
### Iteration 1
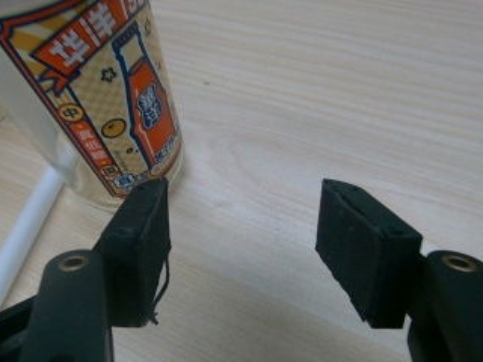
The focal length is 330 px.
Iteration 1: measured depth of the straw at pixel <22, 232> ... 153 mm
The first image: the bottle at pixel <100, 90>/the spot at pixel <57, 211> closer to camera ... the bottle at pixel <100, 90>

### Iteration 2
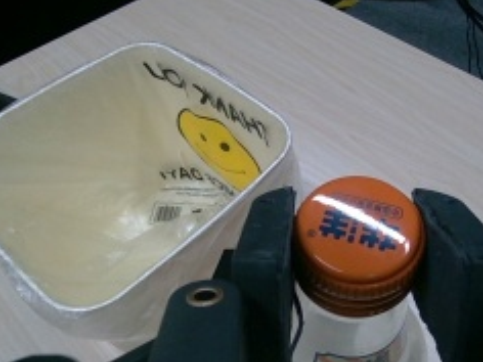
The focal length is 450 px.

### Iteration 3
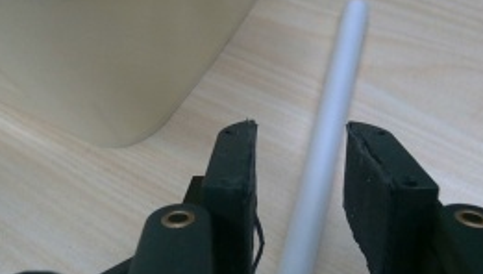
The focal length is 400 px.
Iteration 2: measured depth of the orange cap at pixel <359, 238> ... 85 mm
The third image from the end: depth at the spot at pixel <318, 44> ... 232 mm
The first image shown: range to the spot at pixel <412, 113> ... 199 mm
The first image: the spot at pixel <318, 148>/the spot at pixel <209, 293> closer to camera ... the spot at pixel <209, 293>
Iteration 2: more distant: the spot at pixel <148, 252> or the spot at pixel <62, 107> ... the spot at pixel <148, 252>
